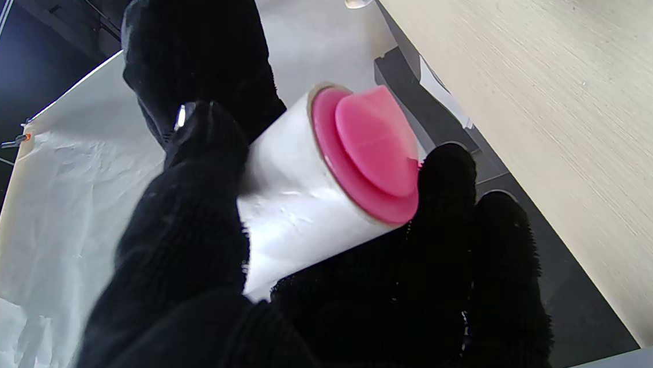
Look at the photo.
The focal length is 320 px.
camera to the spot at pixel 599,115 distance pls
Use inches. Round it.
9 in, roughly.
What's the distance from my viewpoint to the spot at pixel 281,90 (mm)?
820 mm from the camera.
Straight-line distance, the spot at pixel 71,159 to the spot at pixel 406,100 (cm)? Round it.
The distance is about 95 cm.
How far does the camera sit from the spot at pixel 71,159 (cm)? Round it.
Estimated at 91 cm.
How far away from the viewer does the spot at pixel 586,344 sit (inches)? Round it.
Looks like 16 in.
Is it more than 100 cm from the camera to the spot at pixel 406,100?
no
